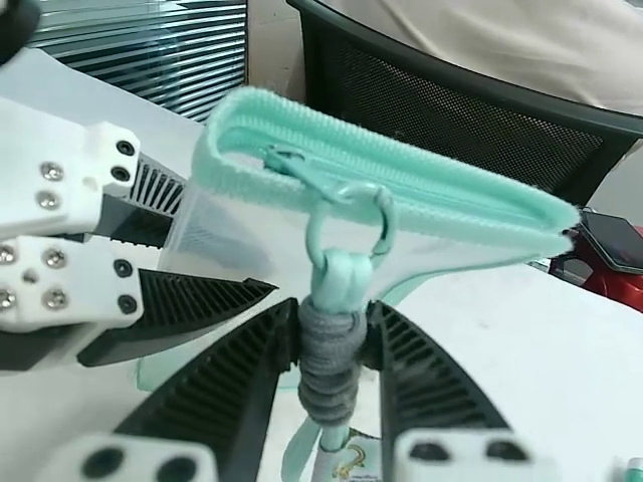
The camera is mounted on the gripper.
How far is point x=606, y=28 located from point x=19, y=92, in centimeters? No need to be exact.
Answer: 74
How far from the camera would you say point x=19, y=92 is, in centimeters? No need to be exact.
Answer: 57
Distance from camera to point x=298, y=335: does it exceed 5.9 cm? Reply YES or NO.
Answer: YES
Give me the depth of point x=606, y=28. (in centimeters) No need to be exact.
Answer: 57
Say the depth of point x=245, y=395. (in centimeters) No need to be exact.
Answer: 9
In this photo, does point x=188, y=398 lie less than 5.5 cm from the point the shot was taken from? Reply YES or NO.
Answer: NO
